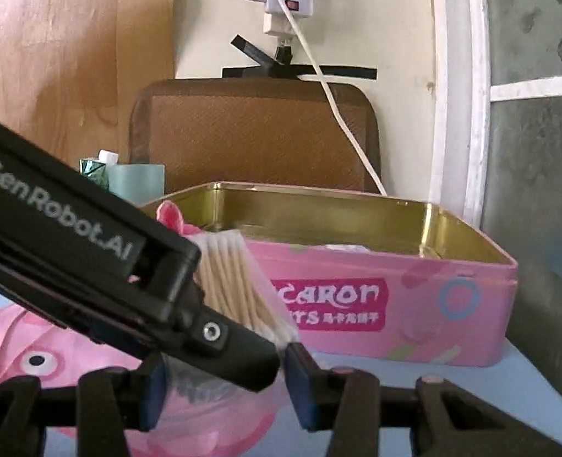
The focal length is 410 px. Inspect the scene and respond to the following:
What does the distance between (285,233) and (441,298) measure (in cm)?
34.5

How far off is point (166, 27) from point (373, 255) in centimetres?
50.1

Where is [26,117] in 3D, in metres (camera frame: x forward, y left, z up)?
(0.575, 0.419, 0.196)

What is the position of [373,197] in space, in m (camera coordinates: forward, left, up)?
(0.548, -0.126, 0.043)

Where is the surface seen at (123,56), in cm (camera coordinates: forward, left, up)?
(56.3, 23.6, 27.3)

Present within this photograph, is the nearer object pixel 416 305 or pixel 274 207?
pixel 416 305

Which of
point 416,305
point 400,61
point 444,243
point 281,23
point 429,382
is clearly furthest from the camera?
point 400,61

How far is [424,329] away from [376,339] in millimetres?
32

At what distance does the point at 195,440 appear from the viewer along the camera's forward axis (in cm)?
16.7

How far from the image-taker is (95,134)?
1.957 ft

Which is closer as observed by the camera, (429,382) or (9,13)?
(429,382)

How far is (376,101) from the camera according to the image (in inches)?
24.45

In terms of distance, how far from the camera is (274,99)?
581mm

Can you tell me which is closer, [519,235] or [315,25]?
[519,235]

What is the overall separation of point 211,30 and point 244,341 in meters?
0.589

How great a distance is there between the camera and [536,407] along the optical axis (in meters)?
0.202

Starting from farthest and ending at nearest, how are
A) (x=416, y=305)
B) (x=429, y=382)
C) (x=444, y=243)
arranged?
1. (x=444, y=243)
2. (x=416, y=305)
3. (x=429, y=382)

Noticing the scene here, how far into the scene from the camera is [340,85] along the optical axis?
0.592m

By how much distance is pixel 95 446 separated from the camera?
0.057 m

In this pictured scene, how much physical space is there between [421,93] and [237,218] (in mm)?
364

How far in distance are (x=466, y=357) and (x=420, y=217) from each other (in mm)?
310

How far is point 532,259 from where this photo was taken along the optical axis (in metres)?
0.447

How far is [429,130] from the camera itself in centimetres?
63.4
